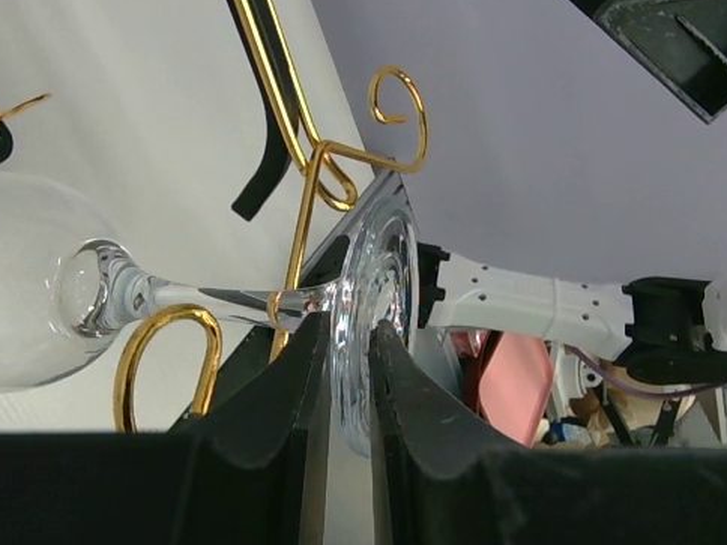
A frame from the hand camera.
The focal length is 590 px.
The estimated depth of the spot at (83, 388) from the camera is 16.0 inches.
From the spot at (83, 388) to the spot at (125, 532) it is 16.7 inches.
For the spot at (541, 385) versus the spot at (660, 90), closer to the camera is the spot at (660, 90).
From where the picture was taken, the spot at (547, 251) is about 35.2 inches away.
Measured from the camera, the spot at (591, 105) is 29.0 inches away.
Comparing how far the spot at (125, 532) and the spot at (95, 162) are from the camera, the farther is the spot at (95, 162).
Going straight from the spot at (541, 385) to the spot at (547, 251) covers 16.9 inches.
